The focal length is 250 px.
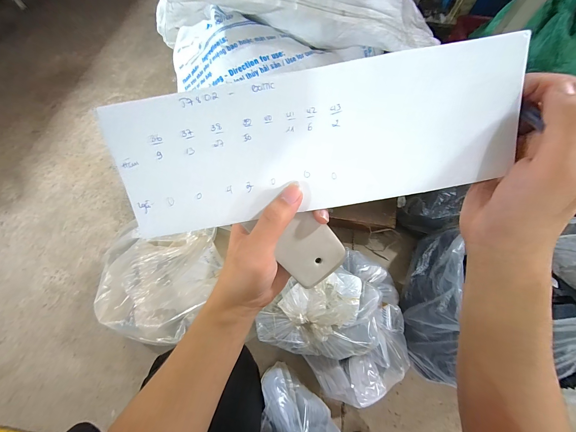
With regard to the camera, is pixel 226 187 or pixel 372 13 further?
pixel 372 13

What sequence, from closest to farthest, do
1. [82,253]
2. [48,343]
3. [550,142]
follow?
1. [550,142]
2. [48,343]
3. [82,253]

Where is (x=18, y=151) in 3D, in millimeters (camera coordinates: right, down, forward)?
(-963, -231, 883)

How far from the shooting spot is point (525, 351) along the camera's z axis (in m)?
0.203

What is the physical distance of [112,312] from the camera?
1.799 ft

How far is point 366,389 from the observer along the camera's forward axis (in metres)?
0.524

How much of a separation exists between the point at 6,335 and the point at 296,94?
3.251ft

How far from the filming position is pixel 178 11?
2.150ft

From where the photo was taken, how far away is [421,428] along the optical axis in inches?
23.58

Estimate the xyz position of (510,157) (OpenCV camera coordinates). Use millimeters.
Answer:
(167, -43, 185)

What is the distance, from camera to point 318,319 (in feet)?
1.493

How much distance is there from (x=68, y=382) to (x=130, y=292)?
410 mm

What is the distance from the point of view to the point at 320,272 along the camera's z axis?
0.221 metres

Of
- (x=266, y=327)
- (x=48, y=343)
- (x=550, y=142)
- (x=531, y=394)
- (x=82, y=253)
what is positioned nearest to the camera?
(x=550, y=142)

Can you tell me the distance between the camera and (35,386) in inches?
24.21

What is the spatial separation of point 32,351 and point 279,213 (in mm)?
894

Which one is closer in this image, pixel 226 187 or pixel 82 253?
pixel 226 187

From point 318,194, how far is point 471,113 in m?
0.123

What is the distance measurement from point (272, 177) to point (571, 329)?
18.42 inches

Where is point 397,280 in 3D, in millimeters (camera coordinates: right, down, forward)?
(334, 198, 755)

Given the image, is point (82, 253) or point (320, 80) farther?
point (82, 253)

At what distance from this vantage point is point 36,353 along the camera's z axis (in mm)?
651

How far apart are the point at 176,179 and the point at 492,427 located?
358 millimetres
